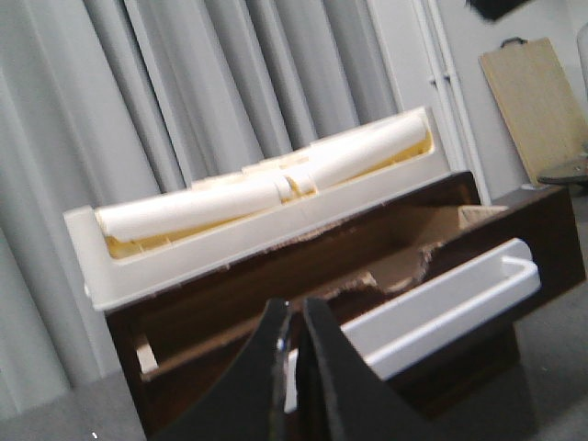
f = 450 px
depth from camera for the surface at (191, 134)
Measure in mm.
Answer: In camera coordinates, the surface at (191, 134) has a depth of 882 millimetres.
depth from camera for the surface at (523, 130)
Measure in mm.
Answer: In camera coordinates, the surface at (523, 130) has a depth of 1197 millimetres.
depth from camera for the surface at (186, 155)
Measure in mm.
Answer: In camera coordinates, the surface at (186, 155) has a depth of 841 millimetres.
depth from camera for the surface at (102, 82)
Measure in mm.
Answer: In camera coordinates, the surface at (102, 82) has a depth of 794 millimetres.
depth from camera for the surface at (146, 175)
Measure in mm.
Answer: In camera coordinates, the surface at (146, 175) has a depth of 817 millimetres.
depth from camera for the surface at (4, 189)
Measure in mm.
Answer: In camera coordinates, the surface at (4, 189) has a depth of 762 millimetres.
